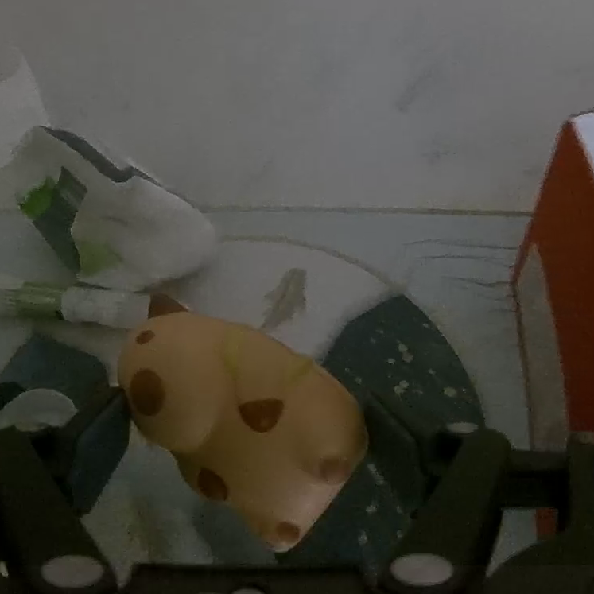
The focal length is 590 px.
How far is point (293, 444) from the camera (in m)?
0.123
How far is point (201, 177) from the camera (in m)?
0.351
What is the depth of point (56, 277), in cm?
31.8
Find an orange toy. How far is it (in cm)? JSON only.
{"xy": [260, 428], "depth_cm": 12.6}
